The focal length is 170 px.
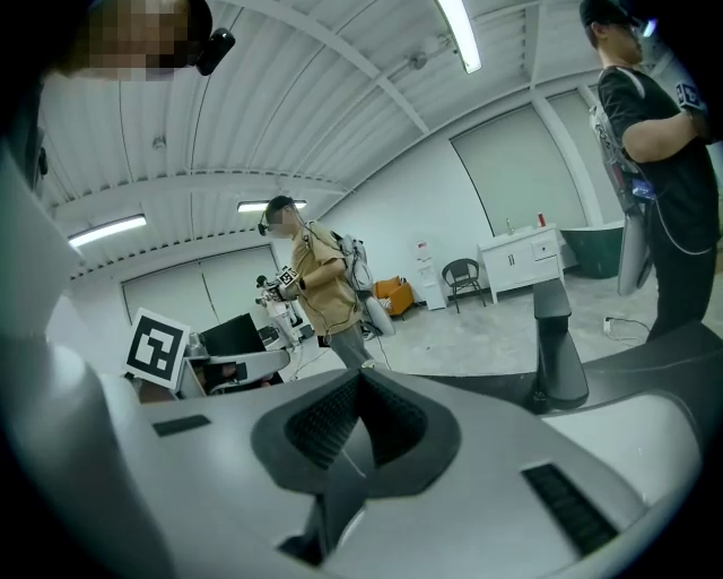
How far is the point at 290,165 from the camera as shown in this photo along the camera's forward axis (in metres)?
2.103

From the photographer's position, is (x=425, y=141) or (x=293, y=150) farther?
(x=425, y=141)

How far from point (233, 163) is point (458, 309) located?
355.9 centimetres

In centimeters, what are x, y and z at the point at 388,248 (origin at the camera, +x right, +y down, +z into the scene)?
(51.6, -73.3, 325.7)

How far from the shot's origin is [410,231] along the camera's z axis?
2899mm

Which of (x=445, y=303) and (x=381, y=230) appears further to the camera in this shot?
(x=381, y=230)

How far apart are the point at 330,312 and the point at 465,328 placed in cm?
170.1

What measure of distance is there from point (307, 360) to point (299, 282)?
2367mm

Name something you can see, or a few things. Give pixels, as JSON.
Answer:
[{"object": "faucet", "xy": [558, 339]}]

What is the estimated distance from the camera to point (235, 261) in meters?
3.352

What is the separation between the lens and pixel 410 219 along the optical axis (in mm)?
2835

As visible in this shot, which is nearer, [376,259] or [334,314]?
[334,314]

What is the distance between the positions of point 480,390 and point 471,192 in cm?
286.9

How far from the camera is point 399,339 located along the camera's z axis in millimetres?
2209

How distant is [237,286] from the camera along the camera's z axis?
332.3 cm

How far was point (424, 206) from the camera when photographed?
2627mm

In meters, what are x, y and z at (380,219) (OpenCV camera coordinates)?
(0.361, -1.281, 3.181)

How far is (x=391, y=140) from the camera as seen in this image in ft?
7.441
